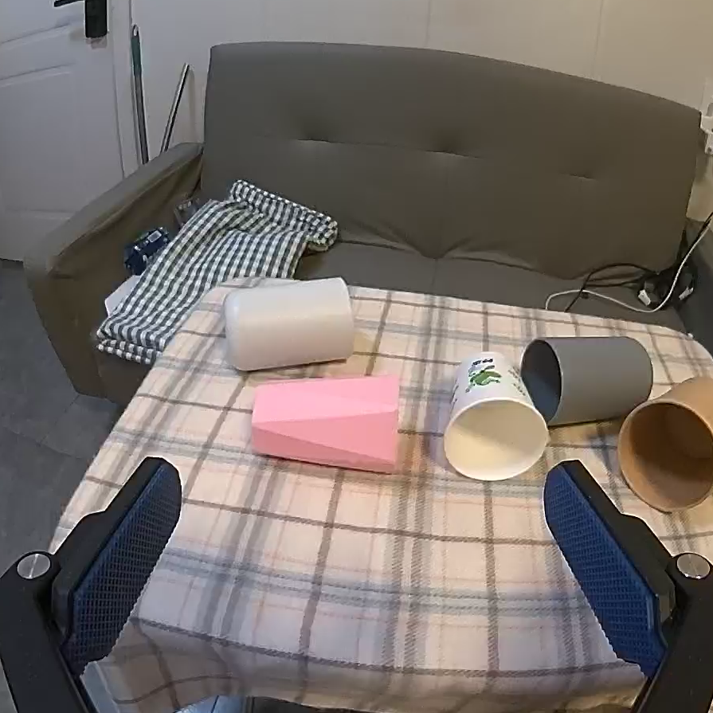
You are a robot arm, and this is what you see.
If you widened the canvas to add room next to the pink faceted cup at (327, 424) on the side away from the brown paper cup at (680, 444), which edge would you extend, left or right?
left
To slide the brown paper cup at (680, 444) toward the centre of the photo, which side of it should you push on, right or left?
right
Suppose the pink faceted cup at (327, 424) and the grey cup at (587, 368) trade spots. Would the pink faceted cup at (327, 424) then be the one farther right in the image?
yes
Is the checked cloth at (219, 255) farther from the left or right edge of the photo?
right
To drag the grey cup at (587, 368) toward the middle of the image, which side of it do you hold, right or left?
left
